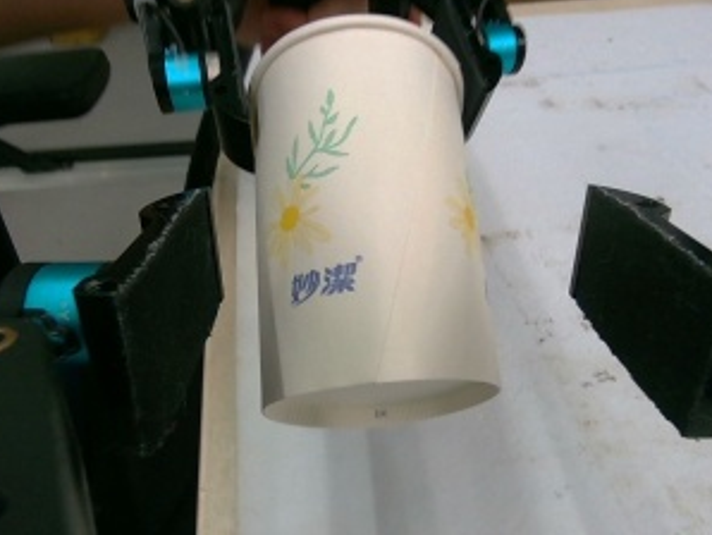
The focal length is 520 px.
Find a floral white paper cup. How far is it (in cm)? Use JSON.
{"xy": [378, 349], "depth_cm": 8.8}
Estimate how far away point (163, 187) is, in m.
1.360
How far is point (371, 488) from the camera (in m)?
0.198
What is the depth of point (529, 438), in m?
0.211
